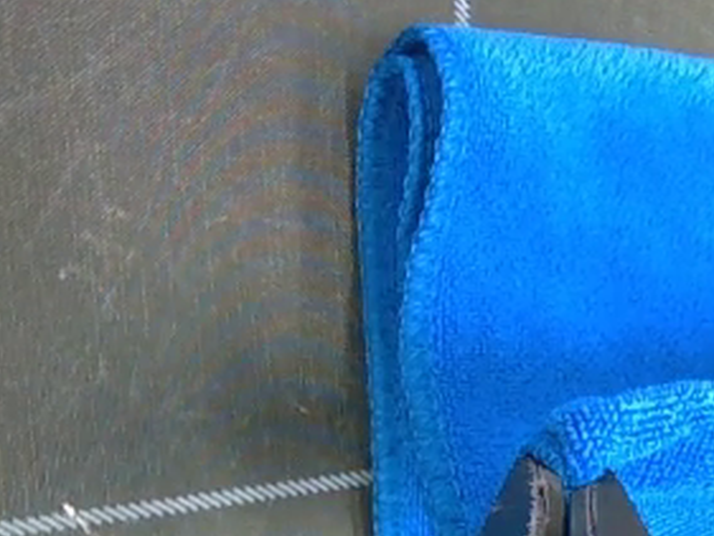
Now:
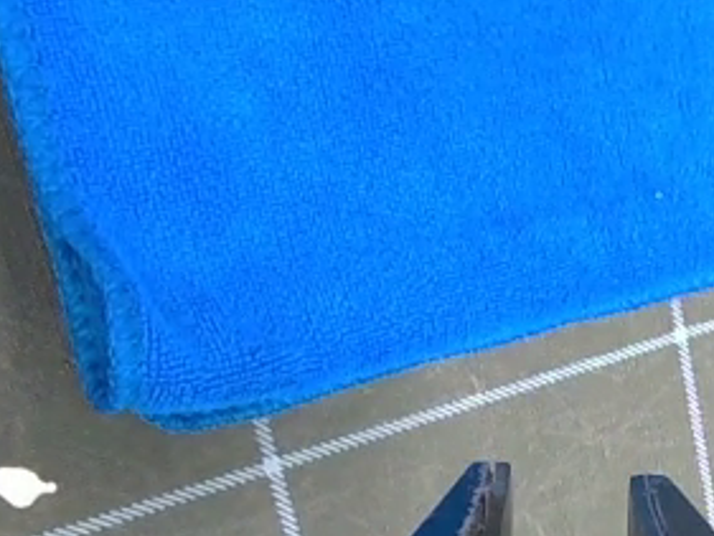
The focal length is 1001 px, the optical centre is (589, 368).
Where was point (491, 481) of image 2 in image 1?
on the gripper
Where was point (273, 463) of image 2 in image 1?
out of view
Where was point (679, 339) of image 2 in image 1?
out of view
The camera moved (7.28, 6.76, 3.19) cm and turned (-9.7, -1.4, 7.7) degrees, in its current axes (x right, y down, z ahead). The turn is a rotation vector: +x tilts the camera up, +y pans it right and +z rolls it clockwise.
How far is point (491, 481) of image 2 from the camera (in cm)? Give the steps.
Match in image 1: it moves with the camera, so can't triangulate
Estimated depth ≈ 14.1 cm
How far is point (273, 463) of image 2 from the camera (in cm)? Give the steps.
Match in image 1: out of view, so can't triangulate
Estimated depth ≈ 21.0 cm
